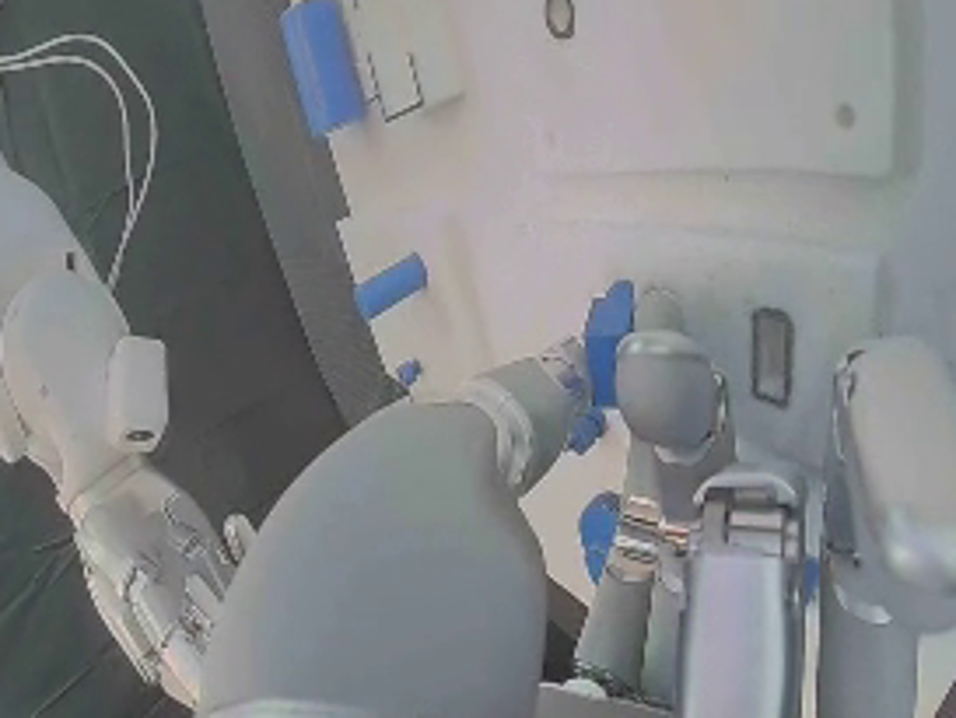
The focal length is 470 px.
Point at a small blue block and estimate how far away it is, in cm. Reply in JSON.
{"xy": [316, 33], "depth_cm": 20.4}
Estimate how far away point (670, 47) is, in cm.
10.3
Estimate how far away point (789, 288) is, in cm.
10.8
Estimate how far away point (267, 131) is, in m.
0.405
